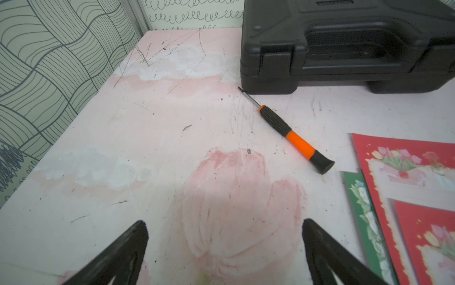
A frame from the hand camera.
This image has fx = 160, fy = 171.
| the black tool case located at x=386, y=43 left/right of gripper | Right. |
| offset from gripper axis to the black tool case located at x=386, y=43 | Right by 0.175 m, then up by 0.096 m. |
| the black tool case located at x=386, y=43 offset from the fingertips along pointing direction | 0.135 m. |
